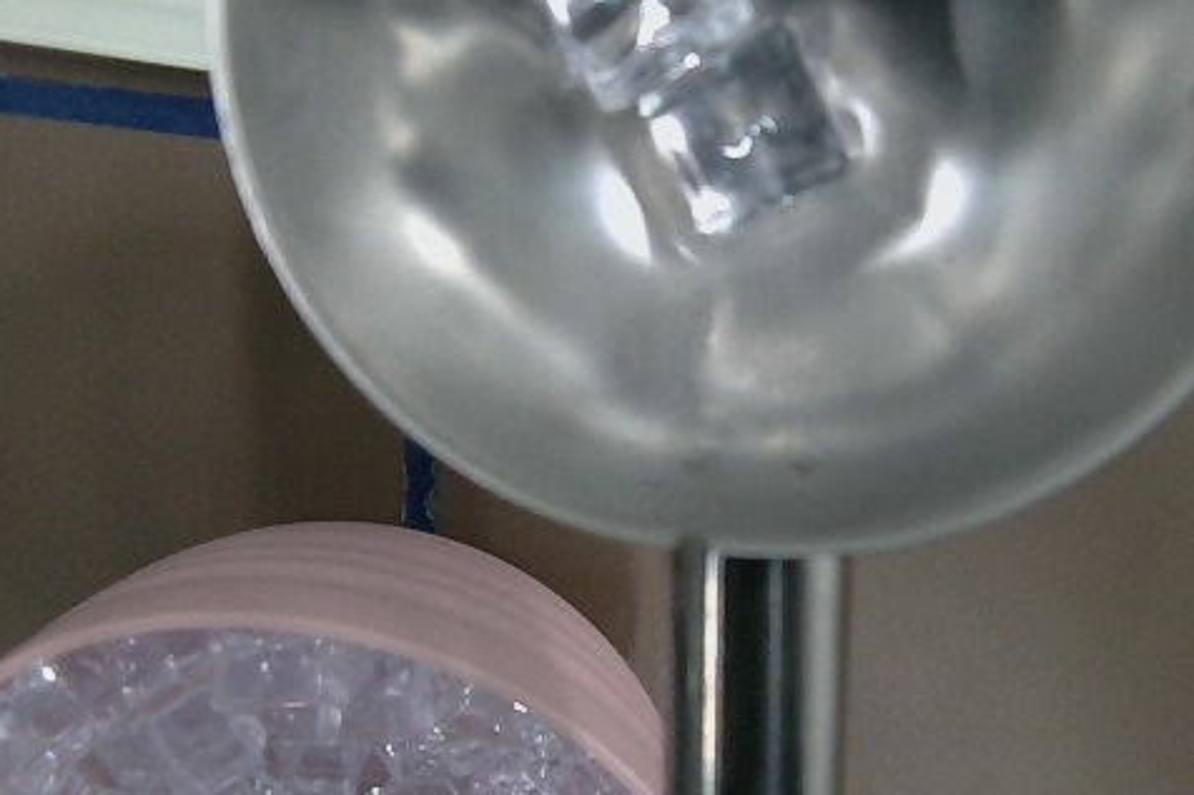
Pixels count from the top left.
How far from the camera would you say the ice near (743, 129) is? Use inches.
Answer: approximately 5.6 inches
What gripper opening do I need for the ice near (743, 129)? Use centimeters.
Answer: approximately 2.0 centimeters
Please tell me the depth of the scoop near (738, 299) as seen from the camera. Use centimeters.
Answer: approximately 14.1 centimeters
